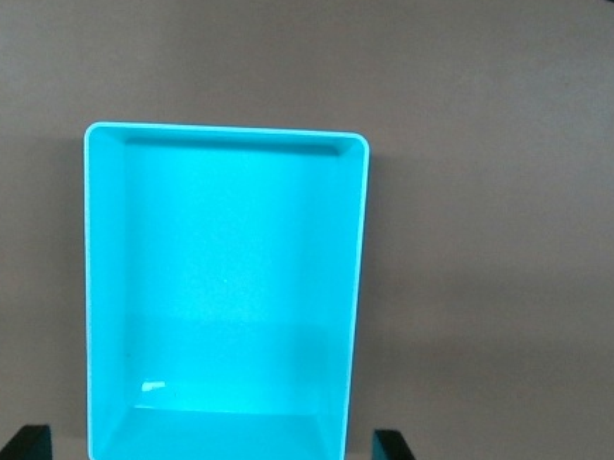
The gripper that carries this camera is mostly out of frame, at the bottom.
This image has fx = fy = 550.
What is the forward (approach-axis) distance from the jaw tips to the turquoise bin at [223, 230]? (Unit: centimetres) Format: JSON -> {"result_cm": 41.3}
